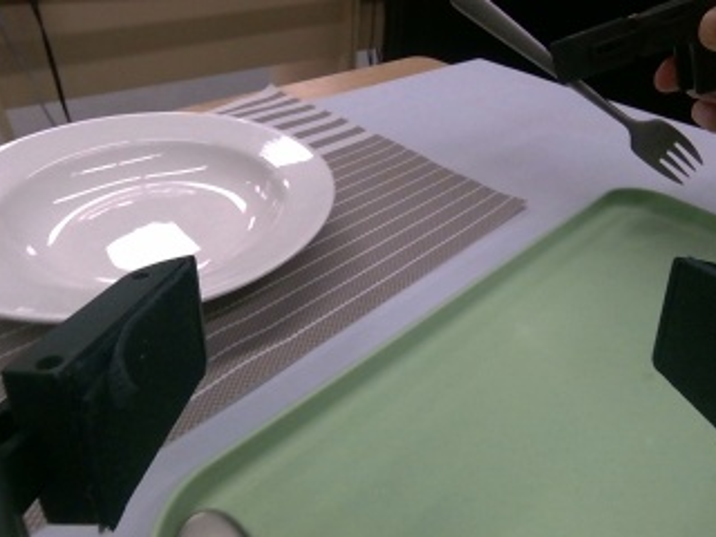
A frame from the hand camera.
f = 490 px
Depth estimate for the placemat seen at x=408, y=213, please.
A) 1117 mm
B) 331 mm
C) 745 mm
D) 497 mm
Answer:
B) 331 mm
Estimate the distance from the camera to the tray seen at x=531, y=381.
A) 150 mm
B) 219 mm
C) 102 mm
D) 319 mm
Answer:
B) 219 mm
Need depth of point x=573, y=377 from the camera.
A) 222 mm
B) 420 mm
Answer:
A) 222 mm
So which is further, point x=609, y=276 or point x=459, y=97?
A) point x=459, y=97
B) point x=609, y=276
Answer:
A) point x=459, y=97
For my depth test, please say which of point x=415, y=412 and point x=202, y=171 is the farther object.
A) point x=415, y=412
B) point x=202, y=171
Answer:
B) point x=202, y=171
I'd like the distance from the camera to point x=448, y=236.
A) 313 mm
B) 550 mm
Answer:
A) 313 mm
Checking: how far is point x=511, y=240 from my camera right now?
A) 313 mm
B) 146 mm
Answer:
A) 313 mm
